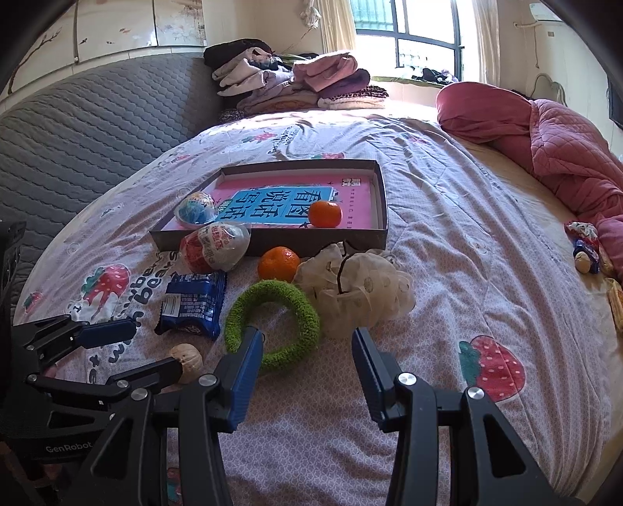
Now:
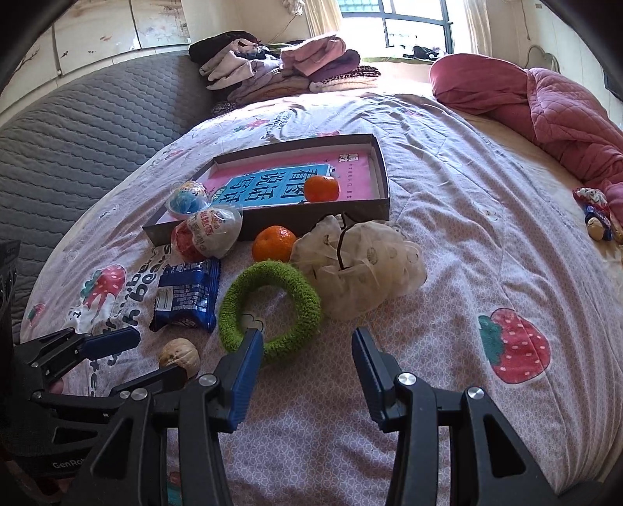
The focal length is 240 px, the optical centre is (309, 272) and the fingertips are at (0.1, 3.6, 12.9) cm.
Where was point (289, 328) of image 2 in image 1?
[290, 342]
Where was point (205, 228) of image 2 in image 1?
[215, 242]
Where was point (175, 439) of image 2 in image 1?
[175, 437]
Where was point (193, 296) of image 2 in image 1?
[200, 306]
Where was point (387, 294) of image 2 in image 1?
[378, 318]
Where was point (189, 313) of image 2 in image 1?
[196, 321]
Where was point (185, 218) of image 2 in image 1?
[194, 228]
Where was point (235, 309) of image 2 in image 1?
[240, 321]
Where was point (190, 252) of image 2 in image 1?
[198, 263]
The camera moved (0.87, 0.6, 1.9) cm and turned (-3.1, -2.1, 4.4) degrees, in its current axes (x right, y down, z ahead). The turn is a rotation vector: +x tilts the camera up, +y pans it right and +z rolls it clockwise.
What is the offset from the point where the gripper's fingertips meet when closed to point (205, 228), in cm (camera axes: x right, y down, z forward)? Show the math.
Match in image 1: (215, 242)
Lens distortion: too large to triangulate
Depth ≈ 19.0 cm
Right of the camera ≈ -9.0 cm
Down from the camera ≈ -3.8 cm
Offset = (right, down, depth) − fingertips = (-9.0, -3.8, 19.0) − (0.1, 3.6, 12.9) = (-9.1, -7.4, 6.1) cm
Would closing now pinch that exact spot? no
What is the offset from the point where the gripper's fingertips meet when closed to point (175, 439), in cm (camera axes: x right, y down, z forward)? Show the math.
Match in image 1: (175, 437)
Lens distortion: too large to triangulate
Depth ≈ 11.6 cm
Right of the camera ≈ -9.3 cm
Down from the camera ≈ 11.6 cm
Offset = (right, down, depth) − fingertips = (-9.3, 11.6, 11.6) − (0.1, 3.6, 12.9) = (-9.4, 8.0, -1.3) cm
Would closing now pinch that exact spot? no
